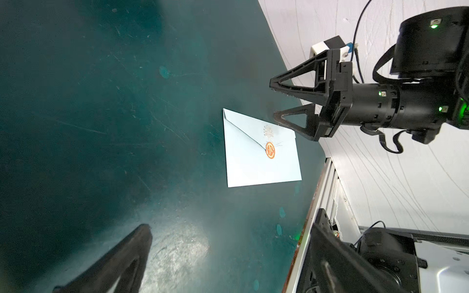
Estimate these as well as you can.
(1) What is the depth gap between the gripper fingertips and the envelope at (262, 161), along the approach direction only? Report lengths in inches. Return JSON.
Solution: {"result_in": 7}
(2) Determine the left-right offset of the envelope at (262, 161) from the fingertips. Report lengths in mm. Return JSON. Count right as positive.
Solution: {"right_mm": 54}
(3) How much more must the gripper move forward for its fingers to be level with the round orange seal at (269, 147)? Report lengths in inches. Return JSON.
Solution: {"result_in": 8}
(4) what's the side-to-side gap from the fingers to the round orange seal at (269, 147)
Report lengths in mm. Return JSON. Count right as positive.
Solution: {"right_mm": 71}
